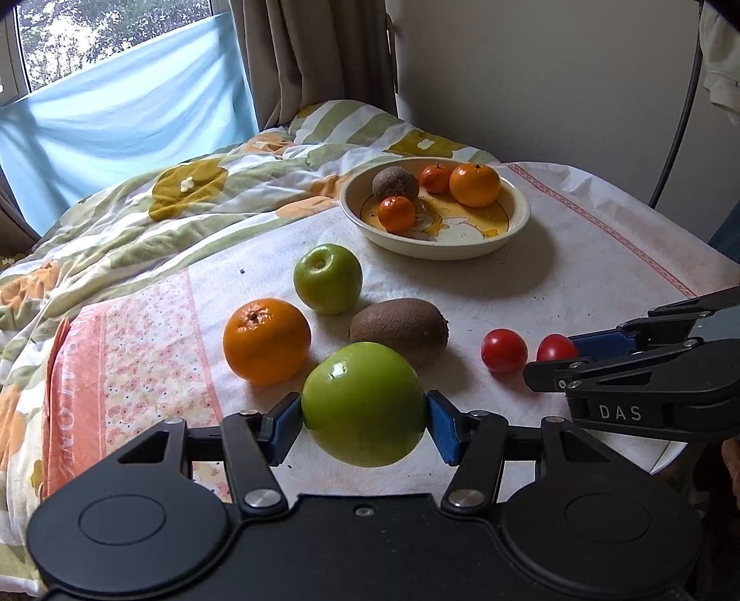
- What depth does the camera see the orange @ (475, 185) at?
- Looks like 0.334 meters.
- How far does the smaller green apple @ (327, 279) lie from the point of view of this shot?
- It's 0.247 meters away.
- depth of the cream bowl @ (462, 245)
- 0.269 meters from the camera.
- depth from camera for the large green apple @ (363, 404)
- It's roughly 0.123 meters from the lens.
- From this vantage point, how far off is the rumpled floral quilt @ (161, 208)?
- Depth: 0.790 meters.
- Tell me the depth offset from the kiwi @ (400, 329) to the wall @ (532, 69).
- About 0.485 meters further away.
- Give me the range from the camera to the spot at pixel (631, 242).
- I'd estimate 0.323 meters.
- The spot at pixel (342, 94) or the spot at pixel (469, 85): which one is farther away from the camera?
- My answer is the spot at pixel (342, 94).
